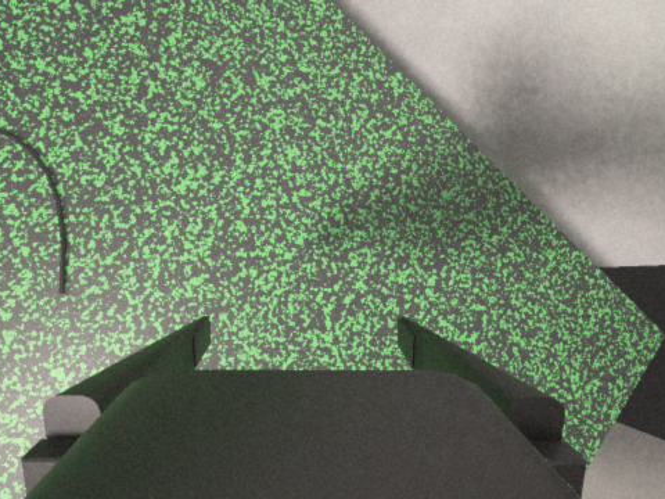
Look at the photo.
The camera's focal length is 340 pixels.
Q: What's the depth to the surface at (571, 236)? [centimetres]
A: about 46.9cm
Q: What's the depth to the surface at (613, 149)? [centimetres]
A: about 34.6cm
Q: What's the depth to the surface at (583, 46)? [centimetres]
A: about 29.5cm
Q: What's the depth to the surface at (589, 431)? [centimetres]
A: about 31.2cm
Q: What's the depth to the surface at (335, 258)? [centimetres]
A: about 26.5cm
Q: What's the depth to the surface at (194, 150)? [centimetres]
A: about 24.4cm
